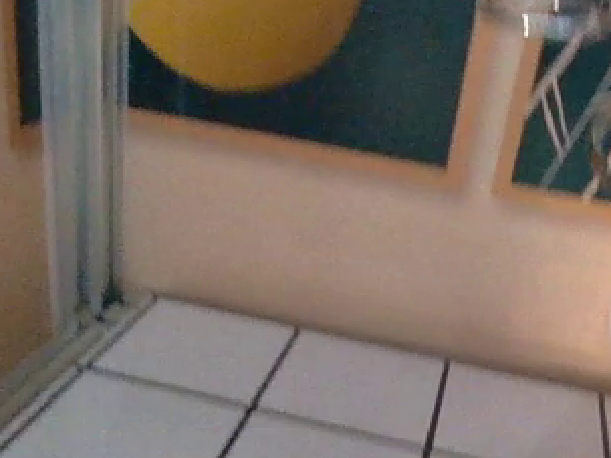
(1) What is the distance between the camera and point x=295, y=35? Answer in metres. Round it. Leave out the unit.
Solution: 0.51
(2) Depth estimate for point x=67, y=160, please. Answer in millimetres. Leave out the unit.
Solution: 531
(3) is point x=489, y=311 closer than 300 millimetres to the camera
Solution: no
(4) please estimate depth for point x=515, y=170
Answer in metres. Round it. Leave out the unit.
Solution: 0.50
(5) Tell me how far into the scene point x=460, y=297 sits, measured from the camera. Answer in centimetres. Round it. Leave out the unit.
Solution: 54
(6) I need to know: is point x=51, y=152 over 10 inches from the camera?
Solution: yes
